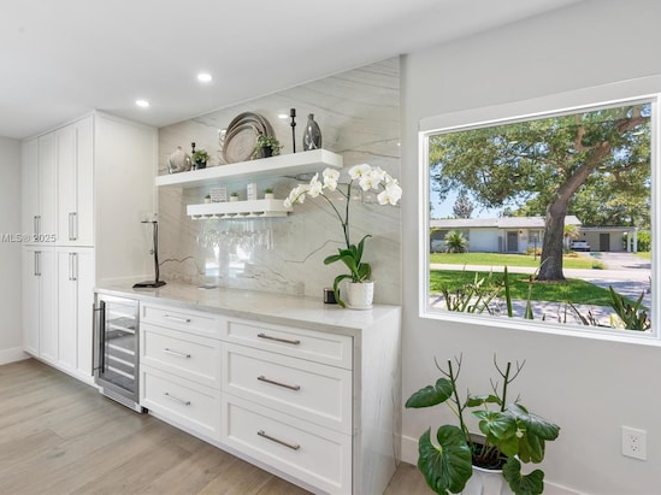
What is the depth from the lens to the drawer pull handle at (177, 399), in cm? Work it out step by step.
Opposite edges: (163, 393), (191, 404)
True span parallel to the image plane ≈ 19.5 cm
Span in pixels = √((191 - 163)² + (404 - 393)²) = 30 px
Focal length ≈ 360 px
Depth = focal length · true span / span in pixels = 360 · 19.5 / 30 = 234.0 cm
